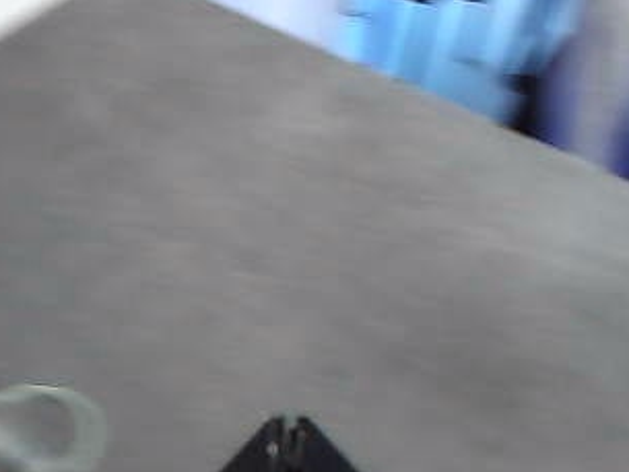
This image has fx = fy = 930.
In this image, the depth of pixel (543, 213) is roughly 35.9 inches.
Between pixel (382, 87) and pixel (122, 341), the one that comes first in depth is pixel (122, 341).
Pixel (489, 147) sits 38.4 inches from the camera.
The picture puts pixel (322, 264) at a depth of 32.6 inches.
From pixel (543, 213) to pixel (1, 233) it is 19.8 inches.
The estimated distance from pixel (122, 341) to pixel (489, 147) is 17.4 inches.
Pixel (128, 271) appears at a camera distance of 31.3 inches.
